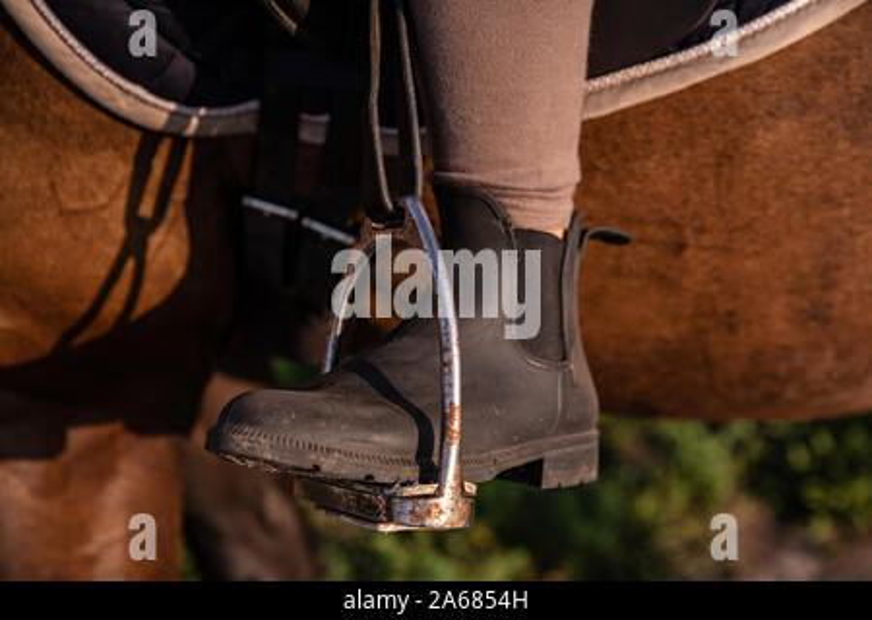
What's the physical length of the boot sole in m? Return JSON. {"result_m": 0.256}
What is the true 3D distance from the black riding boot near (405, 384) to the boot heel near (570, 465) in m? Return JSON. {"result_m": 0.147}
